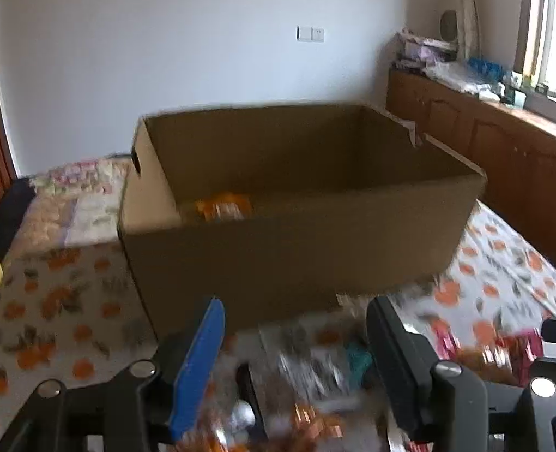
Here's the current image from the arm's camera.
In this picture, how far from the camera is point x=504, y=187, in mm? Maybe 1314 mm.
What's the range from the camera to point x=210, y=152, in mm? I'd estimate 407 mm.
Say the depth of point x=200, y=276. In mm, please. Somewhere near 216 mm.
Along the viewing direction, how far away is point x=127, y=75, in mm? Somewhere near 1618 mm.
